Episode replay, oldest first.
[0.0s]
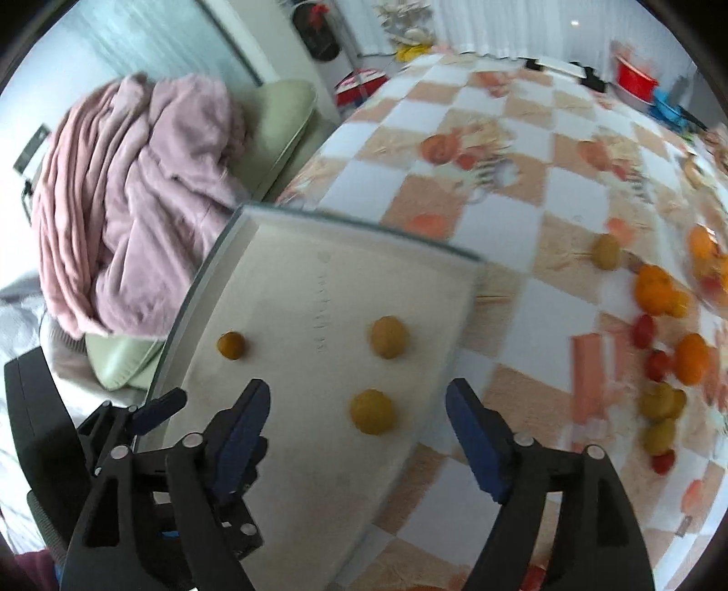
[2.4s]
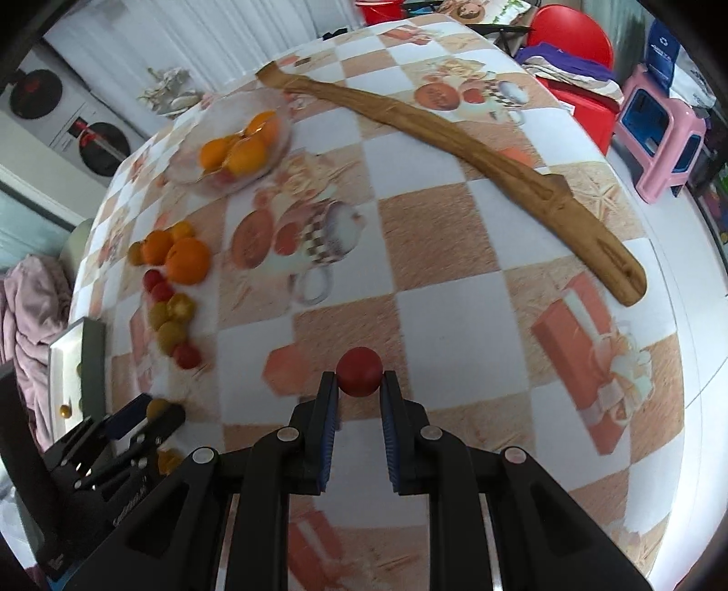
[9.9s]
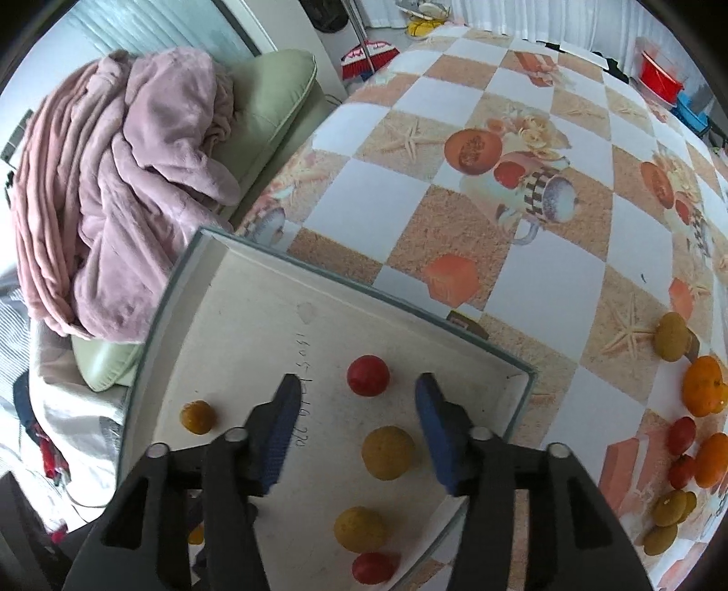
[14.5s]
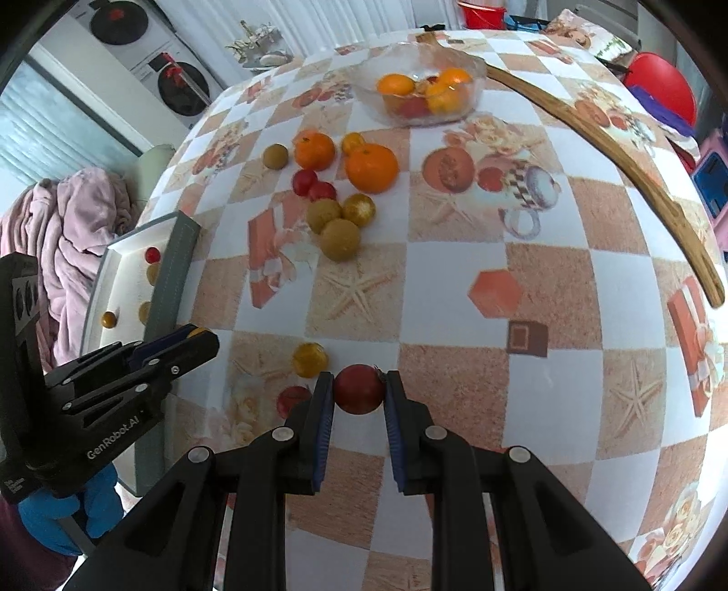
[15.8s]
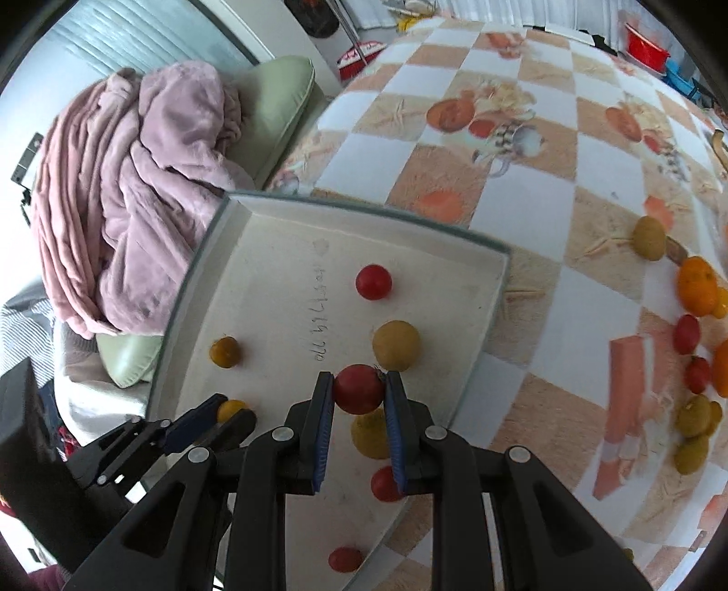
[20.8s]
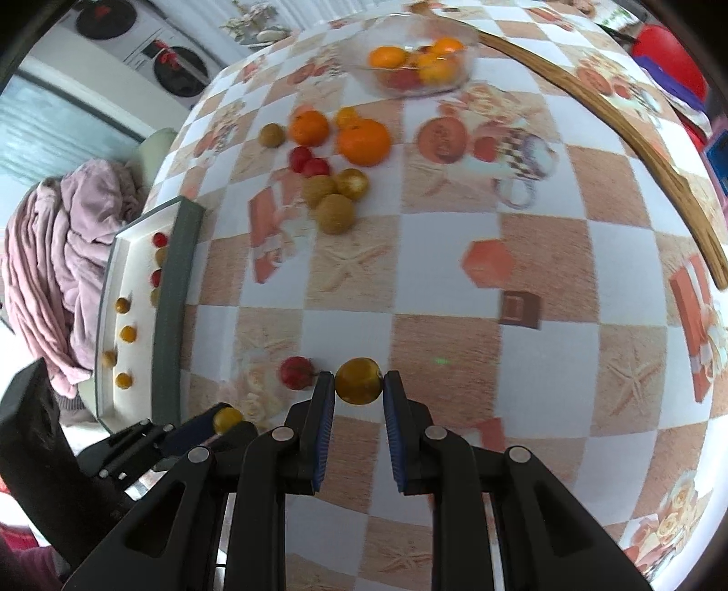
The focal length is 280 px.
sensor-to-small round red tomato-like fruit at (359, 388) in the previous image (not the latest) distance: 111mm.
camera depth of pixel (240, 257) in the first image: 248mm.
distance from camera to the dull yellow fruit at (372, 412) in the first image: 148mm.
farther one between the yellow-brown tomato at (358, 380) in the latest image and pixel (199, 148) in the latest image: Pixel (199, 148) in the latest image.
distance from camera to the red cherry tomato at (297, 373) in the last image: 165mm.
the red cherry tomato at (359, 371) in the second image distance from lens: 113mm.
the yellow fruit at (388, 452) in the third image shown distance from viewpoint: 107mm.
